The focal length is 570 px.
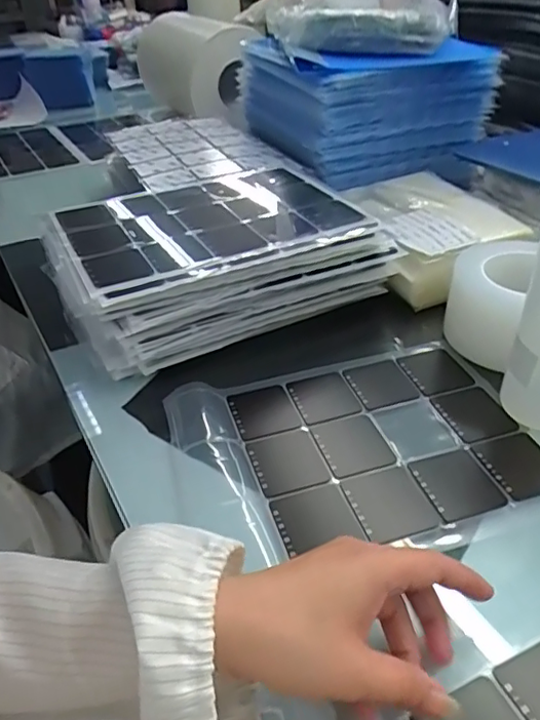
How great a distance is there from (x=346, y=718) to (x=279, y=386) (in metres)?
0.26

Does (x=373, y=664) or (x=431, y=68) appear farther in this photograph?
(x=431, y=68)

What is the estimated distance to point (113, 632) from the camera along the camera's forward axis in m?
0.26

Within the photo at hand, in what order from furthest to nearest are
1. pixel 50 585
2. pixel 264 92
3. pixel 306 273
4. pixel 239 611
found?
pixel 264 92 → pixel 306 273 → pixel 50 585 → pixel 239 611

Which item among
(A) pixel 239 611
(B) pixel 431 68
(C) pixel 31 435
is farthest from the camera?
(C) pixel 31 435

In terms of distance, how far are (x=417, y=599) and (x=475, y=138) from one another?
25.64 inches

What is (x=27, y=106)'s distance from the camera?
114.7 centimetres

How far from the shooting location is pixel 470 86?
2.290ft

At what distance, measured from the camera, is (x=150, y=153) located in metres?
0.77

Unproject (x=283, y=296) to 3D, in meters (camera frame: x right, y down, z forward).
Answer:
(0.013, -0.058, 0.525)

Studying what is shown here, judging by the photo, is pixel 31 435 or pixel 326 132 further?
pixel 31 435

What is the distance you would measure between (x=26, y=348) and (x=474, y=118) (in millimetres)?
752

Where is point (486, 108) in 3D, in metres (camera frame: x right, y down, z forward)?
(0.277, -0.323, 0.736)

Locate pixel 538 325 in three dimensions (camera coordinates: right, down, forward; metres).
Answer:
(0.186, -0.024, 0.399)

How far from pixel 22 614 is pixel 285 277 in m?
0.34

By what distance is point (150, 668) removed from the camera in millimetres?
223

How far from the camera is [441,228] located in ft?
1.97

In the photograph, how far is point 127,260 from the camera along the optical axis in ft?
1.65

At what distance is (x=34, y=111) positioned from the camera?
1134 millimetres

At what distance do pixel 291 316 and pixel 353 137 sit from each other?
27.3 centimetres

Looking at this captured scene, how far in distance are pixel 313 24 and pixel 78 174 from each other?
0.45 meters

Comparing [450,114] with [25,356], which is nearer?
[450,114]

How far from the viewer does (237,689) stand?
28.7cm
